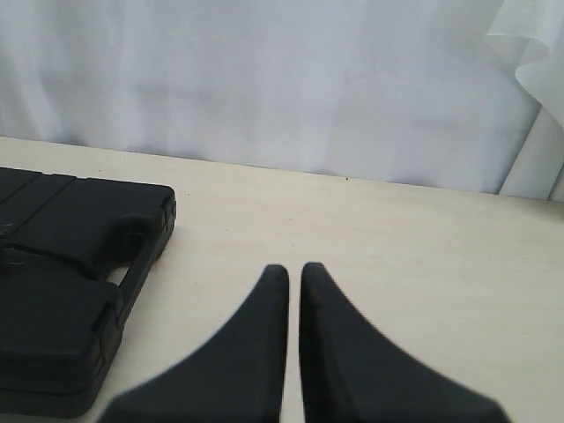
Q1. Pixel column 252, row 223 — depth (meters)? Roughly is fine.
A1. Looks like 0.57 m.

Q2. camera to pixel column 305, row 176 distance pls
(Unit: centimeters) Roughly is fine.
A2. Estimated at 73 cm.

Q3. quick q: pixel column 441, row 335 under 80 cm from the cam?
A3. Yes

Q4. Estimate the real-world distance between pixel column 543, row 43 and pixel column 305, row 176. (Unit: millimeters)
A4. Estimated: 380 mm.

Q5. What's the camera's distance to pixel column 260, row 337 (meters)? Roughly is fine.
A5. Somewhere near 0.08 m.

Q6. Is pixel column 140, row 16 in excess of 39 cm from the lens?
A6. Yes

